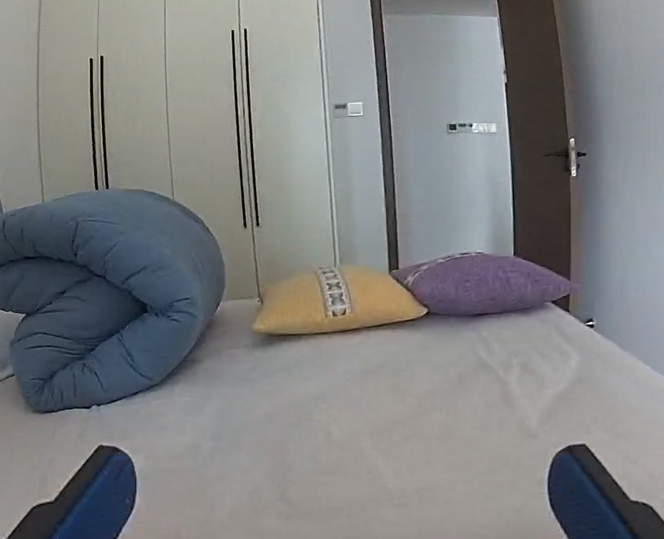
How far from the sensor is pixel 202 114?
263.8 centimetres

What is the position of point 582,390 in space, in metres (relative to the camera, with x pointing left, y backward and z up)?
(-0.434, -0.770, -0.206)

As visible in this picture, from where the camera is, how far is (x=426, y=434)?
2.344ft

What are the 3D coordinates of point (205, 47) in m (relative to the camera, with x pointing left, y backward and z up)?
(0.704, -2.557, 1.249)

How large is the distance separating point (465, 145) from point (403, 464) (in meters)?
3.395

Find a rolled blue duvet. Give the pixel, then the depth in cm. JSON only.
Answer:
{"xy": [95, 298], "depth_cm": 91.2}

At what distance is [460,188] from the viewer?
3.716 metres

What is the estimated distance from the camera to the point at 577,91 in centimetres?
253.6

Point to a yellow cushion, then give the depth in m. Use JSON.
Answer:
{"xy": [335, 298], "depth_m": 1.190}

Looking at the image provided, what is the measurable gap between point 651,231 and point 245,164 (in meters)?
2.136

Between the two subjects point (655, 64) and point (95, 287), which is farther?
point (655, 64)

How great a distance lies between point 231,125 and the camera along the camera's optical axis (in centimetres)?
265.3

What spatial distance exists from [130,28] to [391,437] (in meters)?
2.764

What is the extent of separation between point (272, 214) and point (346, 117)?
3.317 feet

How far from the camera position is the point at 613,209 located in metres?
2.341

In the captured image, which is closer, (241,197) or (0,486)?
(0,486)

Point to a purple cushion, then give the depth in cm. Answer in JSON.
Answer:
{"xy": [479, 283], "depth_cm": 122.9}

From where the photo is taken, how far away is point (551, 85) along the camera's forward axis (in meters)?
2.579

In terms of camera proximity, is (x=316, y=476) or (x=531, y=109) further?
(x=531, y=109)

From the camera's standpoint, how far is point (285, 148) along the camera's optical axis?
2.686 m
